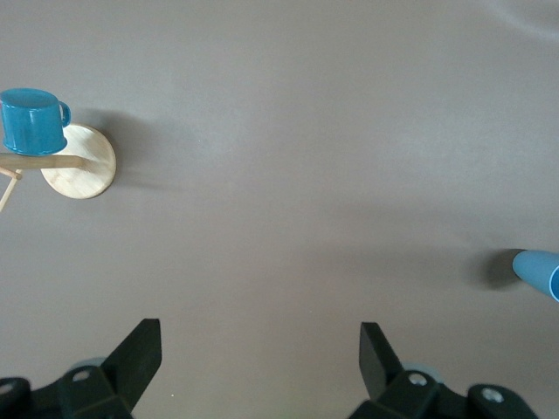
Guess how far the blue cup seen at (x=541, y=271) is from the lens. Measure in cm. 55.8 centimeters.
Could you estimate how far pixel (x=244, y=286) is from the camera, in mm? 640 millimeters.
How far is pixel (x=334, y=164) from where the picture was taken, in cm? 60.8 centimeters.
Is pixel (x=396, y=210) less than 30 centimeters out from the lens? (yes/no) No.
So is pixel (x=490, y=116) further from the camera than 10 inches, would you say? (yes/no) Yes.
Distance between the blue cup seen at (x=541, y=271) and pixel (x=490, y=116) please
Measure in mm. 280 millimeters.
